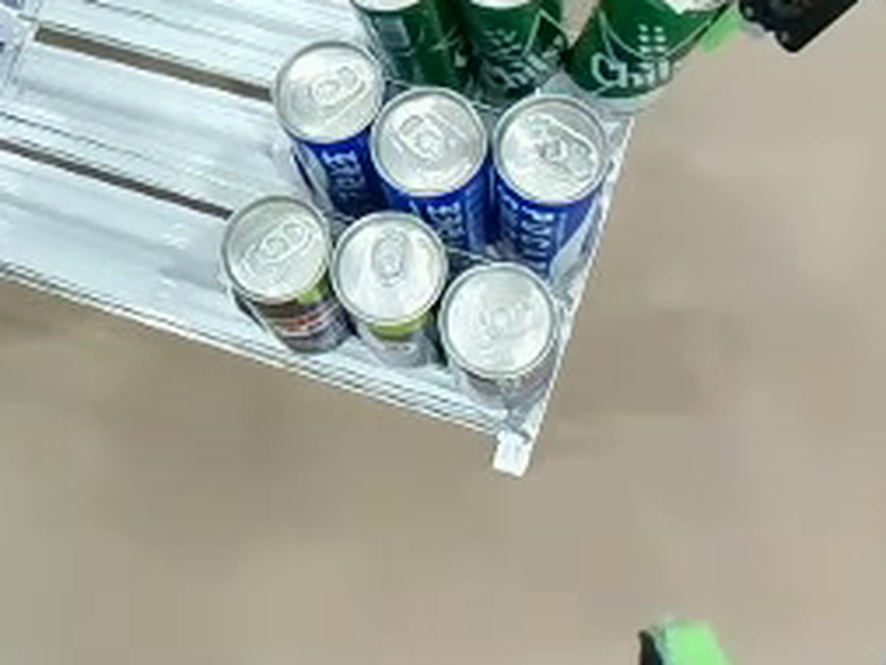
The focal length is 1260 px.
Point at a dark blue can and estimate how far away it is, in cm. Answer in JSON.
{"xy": [432, 152], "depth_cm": 54.9}
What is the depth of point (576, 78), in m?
0.608
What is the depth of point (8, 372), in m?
0.703
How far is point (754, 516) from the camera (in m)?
0.620
